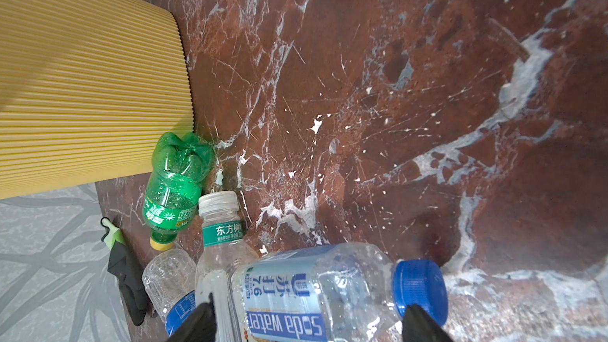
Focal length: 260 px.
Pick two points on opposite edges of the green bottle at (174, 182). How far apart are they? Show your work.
Physical size ≈ 15.9 cm
Opposite edges: (152, 246), (192, 133)
Size in the image = √((192 - 152)² + (246 - 133)²) = 120 px
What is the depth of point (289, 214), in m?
0.25
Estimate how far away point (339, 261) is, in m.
0.16
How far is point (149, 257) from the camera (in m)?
0.49
